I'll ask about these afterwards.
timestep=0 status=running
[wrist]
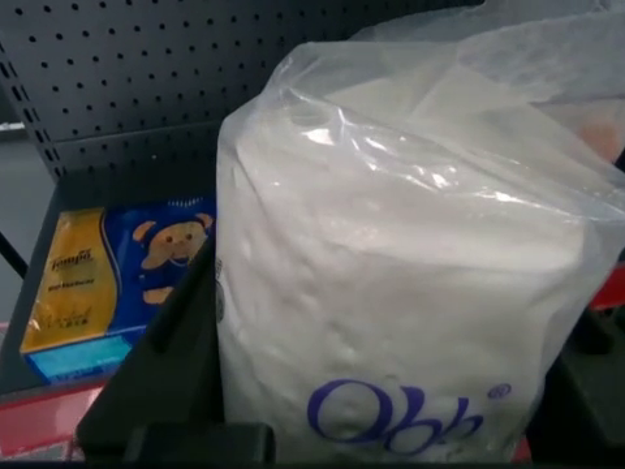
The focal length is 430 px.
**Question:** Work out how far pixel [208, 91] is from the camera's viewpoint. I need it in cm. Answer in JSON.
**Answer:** {"value_cm": 50}

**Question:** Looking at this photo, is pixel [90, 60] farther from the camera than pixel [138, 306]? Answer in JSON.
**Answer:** {"value": true}

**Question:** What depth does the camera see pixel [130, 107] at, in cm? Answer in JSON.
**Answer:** {"value_cm": 50}

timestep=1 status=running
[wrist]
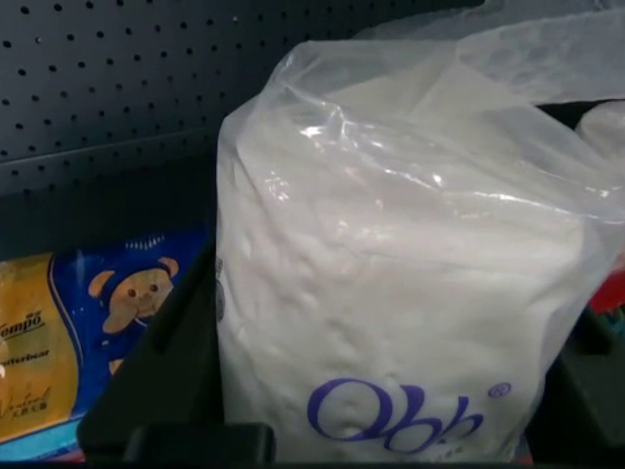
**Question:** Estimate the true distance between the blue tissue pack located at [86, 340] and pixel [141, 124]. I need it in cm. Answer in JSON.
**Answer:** {"value_cm": 26}

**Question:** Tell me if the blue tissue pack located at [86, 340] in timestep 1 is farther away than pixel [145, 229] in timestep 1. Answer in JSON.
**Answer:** {"value": false}

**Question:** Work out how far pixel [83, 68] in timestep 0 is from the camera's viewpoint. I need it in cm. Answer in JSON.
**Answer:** {"value_cm": 46}

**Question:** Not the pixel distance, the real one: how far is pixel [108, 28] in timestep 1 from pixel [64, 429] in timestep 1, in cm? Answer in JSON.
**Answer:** {"value_cm": 33}

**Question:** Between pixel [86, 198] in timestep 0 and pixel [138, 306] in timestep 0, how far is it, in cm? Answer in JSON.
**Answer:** {"value_cm": 25}

